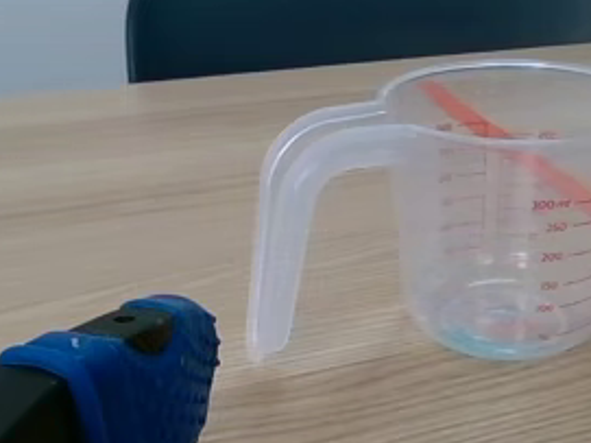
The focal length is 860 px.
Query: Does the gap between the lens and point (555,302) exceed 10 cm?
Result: yep
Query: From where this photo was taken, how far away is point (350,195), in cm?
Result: Point (350,195) sits about 44.4 cm away.
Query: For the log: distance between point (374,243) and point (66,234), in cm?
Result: Looks like 14.2 cm.
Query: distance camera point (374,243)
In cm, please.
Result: It's about 39.2 cm away.
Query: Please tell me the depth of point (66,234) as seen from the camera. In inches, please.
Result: 16.3 in or so.
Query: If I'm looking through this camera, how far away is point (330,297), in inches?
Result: That's 13.7 in.
